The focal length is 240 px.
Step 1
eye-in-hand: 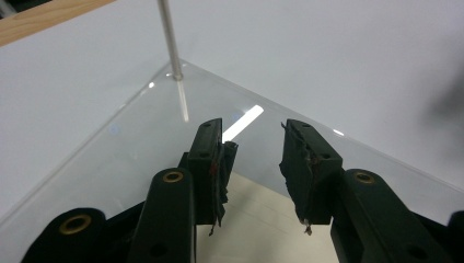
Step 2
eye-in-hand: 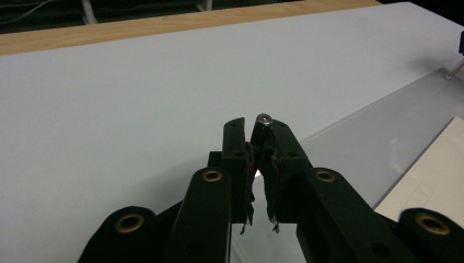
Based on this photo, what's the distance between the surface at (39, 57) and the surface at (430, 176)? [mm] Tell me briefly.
Around 322mm.
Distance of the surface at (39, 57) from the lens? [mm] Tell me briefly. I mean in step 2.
Looks like 195mm.
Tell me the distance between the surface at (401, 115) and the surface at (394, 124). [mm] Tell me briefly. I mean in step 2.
19mm
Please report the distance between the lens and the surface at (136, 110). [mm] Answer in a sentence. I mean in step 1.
The surface at (136, 110) sits about 171mm away.
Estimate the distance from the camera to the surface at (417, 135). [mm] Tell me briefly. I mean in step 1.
Roughly 172mm.
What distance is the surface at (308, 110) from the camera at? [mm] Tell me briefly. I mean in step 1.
Depth: 179mm.
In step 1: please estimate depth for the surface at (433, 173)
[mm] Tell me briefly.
About 157mm from the camera.
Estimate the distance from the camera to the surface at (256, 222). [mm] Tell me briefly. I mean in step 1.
134mm.
